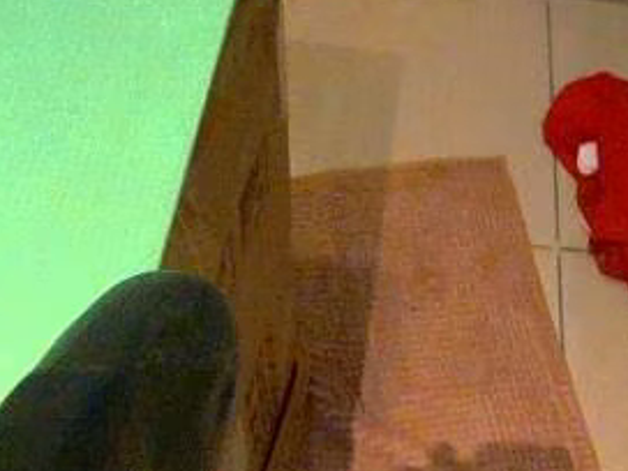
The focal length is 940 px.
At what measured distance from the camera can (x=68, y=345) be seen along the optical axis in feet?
0.279

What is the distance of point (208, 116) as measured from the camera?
320mm

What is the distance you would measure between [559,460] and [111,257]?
2.088 feet

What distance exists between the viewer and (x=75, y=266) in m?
0.277

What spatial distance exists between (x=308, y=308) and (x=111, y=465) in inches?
32.52

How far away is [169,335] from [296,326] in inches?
30.35

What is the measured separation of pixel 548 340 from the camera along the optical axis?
87.1cm

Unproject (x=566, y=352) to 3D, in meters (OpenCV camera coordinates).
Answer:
(0.242, 0.113, 0.867)

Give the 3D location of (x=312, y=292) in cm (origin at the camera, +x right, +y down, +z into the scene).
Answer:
(0.0, 5.5, 90.5)

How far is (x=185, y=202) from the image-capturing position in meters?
0.301

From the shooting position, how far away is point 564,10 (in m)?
1.068

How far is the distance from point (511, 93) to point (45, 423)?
3.222ft

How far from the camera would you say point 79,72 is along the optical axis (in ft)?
1.045

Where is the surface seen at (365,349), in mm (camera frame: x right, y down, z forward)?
(50, 108, 875)

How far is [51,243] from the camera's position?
0.281 metres

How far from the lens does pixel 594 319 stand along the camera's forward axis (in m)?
0.882
